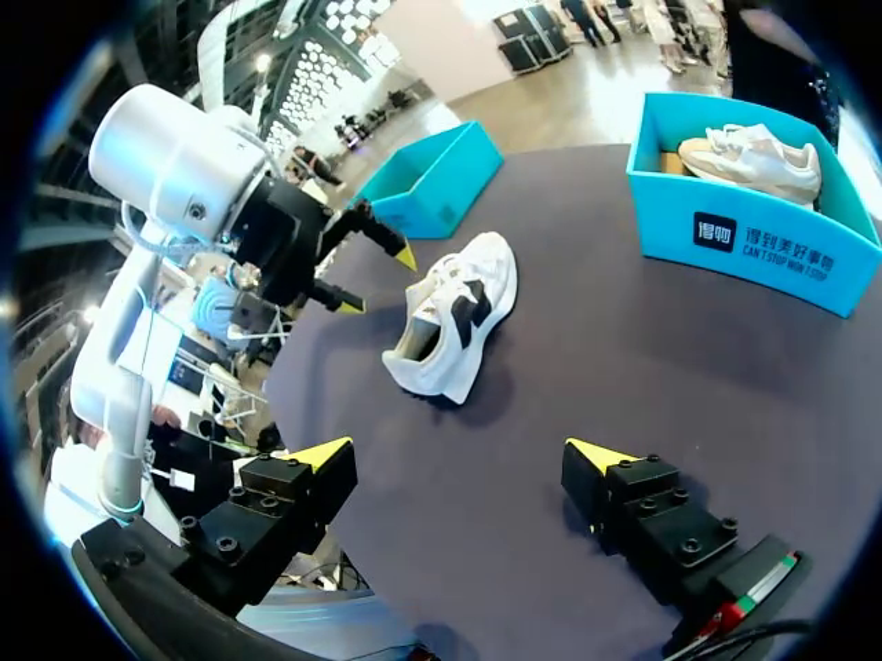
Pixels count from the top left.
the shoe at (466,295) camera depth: 392 mm.
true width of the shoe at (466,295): 129 mm.
